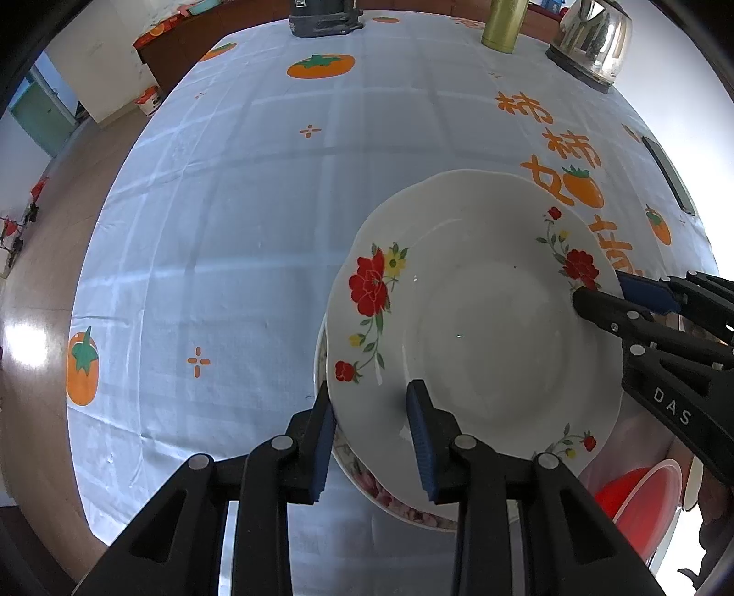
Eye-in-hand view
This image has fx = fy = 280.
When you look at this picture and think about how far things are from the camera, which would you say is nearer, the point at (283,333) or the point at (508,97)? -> The point at (283,333).
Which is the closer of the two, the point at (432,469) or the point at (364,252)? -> The point at (432,469).
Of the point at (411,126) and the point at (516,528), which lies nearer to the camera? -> The point at (516,528).
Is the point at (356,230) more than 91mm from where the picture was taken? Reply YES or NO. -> YES.
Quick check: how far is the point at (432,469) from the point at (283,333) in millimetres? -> 131mm.
